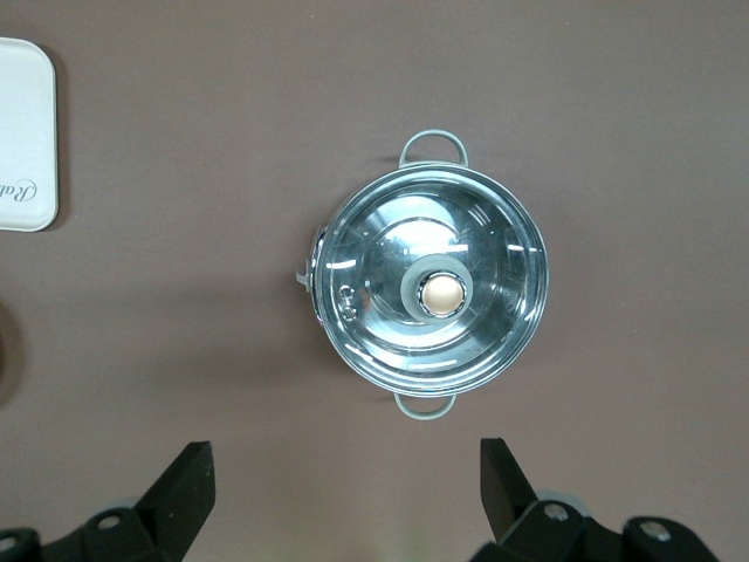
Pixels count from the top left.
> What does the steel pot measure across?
Roughly 24.2 cm.
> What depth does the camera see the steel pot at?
Close to 42.4 cm.
